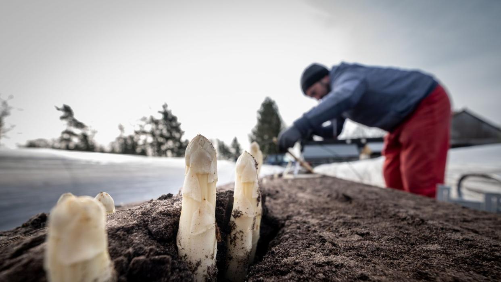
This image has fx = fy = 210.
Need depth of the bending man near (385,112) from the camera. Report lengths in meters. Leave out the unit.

1.30

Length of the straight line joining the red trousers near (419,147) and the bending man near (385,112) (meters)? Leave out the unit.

0.27

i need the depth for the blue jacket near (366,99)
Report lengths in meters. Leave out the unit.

1.28

